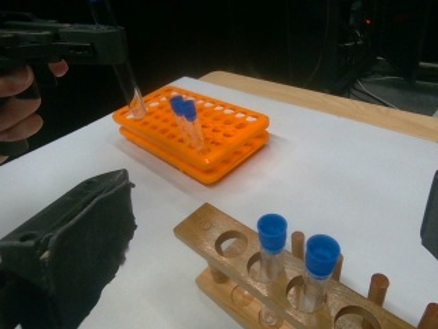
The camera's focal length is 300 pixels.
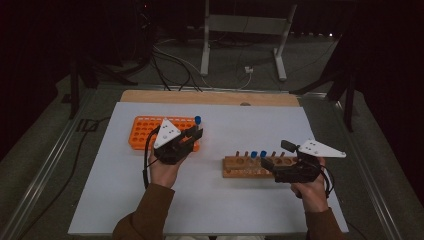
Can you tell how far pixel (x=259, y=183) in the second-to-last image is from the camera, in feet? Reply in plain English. It's 1.2 feet away.
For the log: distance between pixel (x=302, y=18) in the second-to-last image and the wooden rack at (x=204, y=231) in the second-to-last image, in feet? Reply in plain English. Close to 4.8 feet.
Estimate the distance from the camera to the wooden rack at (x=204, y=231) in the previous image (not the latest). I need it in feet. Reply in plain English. About 0.7 feet from the camera.
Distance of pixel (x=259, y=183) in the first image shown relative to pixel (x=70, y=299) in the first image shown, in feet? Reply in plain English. I'd say 1.0 feet.
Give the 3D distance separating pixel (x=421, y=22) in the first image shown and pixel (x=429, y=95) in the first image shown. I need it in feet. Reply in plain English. About 1.5 feet, straight-line.
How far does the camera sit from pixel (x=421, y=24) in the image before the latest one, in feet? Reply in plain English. Maybe 4.4 feet.
